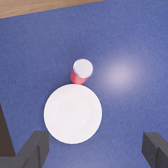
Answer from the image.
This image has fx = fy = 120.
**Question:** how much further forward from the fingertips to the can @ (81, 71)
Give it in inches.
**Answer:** Approx. 10.7 inches.

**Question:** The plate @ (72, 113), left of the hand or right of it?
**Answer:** Left.

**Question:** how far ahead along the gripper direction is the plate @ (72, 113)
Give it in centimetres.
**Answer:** Approx. 32.9 centimetres.

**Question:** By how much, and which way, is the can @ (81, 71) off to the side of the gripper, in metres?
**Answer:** Left 0.023 metres.

